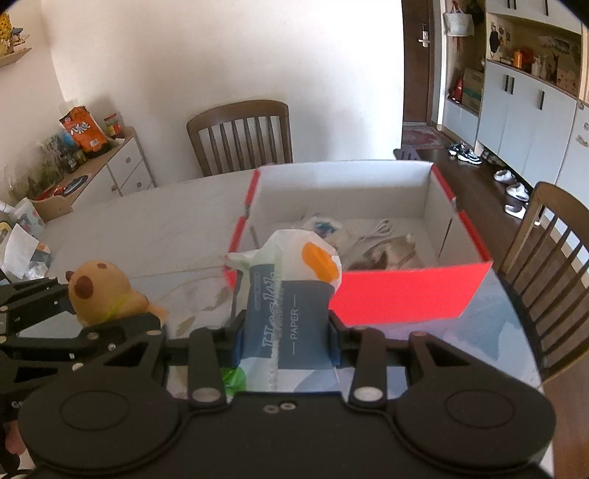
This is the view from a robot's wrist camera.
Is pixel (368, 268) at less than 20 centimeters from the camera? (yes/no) no
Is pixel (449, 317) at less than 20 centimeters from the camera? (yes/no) no
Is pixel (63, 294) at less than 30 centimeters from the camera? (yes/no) yes
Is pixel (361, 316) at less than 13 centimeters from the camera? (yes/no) no
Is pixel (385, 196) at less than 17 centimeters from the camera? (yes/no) no
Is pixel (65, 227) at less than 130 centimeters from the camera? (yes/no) yes
